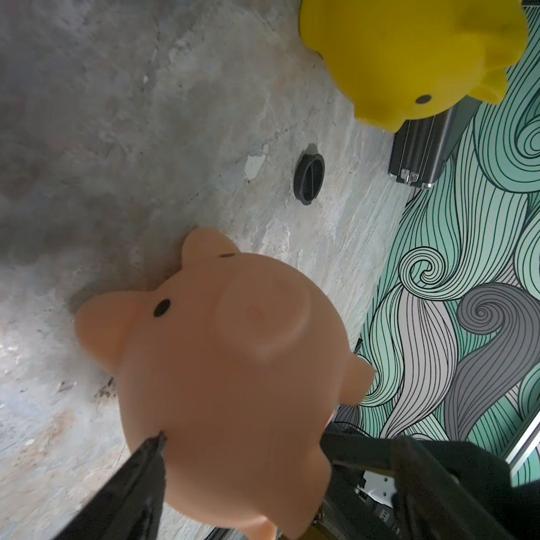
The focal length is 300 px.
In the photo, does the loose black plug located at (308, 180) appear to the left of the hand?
no
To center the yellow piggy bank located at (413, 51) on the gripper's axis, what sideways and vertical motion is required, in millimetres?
Move 64 mm to the right and 112 mm up.
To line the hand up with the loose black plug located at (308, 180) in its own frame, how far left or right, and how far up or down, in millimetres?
The sideways and vertical offset from the gripper's axis to the loose black plug located at (308, 180) is 24 mm to the right and 42 mm up.
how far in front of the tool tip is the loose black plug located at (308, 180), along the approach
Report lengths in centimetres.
Approximately 18 cm.
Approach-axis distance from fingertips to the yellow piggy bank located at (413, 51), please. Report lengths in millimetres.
The yellow piggy bank located at (413, 51): 110 mm.
